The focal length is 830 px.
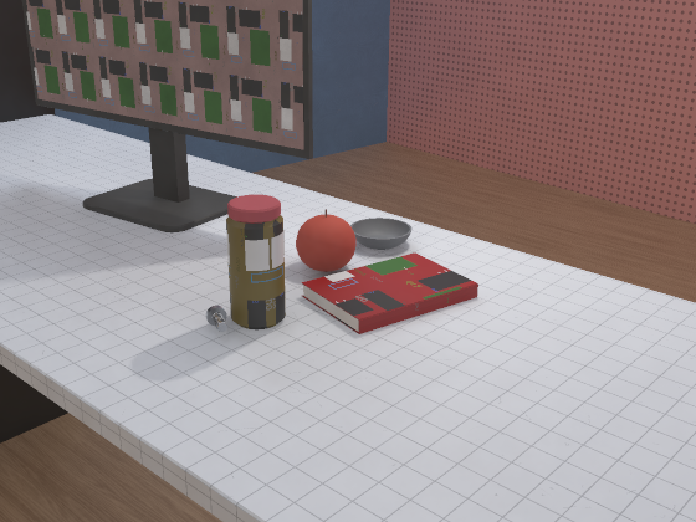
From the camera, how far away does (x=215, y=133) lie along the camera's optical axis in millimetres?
1202

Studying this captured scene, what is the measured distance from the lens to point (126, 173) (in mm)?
1491

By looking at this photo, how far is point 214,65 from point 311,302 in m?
0.392

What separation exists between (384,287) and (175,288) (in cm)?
26.0

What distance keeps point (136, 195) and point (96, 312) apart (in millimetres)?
413

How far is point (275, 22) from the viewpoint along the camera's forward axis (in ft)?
3.536

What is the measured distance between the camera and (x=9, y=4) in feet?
5.894

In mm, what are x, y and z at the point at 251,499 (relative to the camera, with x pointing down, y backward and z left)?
(189, -657, 77)

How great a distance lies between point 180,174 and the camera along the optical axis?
1.299 meters

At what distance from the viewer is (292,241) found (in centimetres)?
118.2

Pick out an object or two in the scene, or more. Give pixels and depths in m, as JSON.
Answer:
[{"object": "jar", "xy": [256, 261], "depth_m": 0.890}, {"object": "bolt", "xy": [216, 317], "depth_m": 0.919}, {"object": "monitor", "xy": [172, 26], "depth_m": 1.185}, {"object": "book", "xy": [388, 292], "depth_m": 0.980}]

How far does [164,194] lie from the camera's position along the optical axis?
1322 millimetres

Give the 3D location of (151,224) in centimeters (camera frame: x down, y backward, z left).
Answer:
(-5.4, -122.3, 29.1)

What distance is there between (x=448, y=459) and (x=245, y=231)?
1.071 ft

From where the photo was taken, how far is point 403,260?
3.521ft
